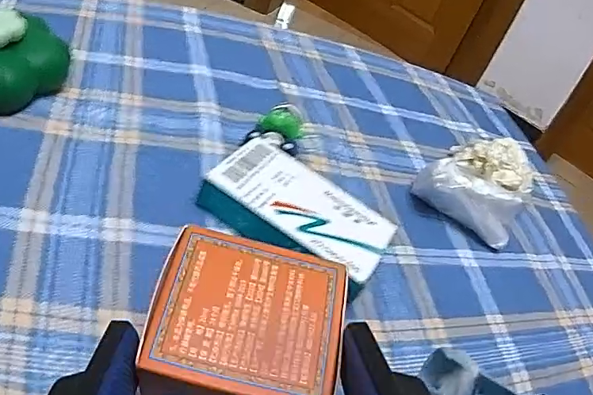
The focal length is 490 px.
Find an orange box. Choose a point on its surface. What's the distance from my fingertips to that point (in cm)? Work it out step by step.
Where the fingertips would meet: at (244, 334), depth ≈ 13.1 cm
Orange box: at (243, 358), depth ≈ 11.0 cm
Forward = object depth - fingertip depth = 11.0 - 13.1 = -2.1 cm
Right of the fingertips ≈ 0.0 cm
Down from the fingertips ≈ 0.0 cm
Straight-line distance = √(forward² + right² + down²) = √((-2.1)² + 0.0² + 0.0²) = 2.1 cm
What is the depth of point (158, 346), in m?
0.109
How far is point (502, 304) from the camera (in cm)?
25.0
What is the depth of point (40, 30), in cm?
26.6
